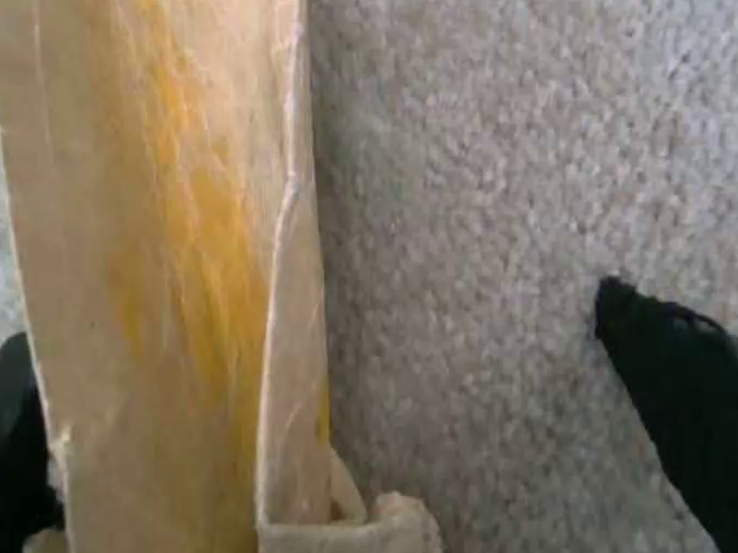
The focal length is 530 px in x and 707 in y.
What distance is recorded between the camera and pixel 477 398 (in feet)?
0.378

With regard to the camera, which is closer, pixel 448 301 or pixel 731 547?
pixel 731 547

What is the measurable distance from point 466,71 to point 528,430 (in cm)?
6.1

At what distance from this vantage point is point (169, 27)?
11.9 centimetres

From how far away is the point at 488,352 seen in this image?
116 mm

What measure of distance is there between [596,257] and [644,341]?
0.020 meters

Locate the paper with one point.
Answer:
(165,263)

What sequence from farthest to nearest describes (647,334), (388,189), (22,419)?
(388,189), (647,334), (22,419)

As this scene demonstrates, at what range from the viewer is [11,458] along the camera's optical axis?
71 millimetres

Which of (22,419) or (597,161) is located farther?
(597,161)

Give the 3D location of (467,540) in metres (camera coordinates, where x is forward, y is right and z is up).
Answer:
(0.113, 0.020, -0.042)

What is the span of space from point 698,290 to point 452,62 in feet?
0.205

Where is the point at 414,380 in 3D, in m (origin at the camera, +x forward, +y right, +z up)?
(0.117, 0.010, -0.017)

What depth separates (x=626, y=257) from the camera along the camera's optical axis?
11.6cm

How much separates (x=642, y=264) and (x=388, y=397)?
56 millimetres

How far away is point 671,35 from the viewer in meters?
0.121

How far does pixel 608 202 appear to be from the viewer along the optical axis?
0.117m

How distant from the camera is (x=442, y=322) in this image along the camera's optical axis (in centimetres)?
11.8
